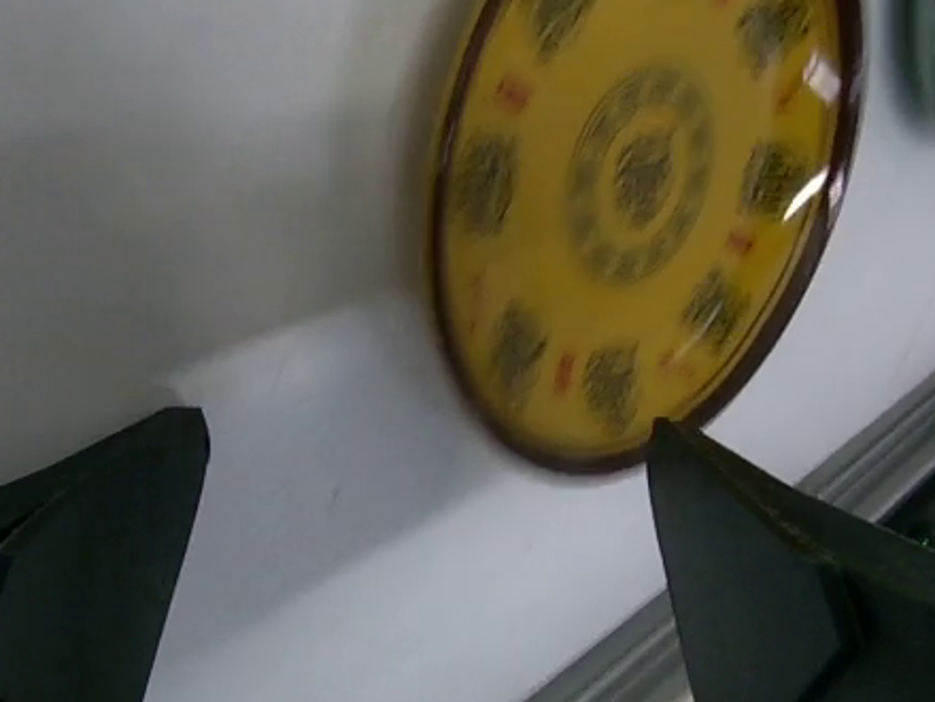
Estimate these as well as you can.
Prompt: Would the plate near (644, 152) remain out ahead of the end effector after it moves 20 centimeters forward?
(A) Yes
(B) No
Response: (B) No

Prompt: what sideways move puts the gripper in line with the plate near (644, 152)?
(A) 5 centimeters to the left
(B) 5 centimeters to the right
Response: (B) 5 centimeters to the right

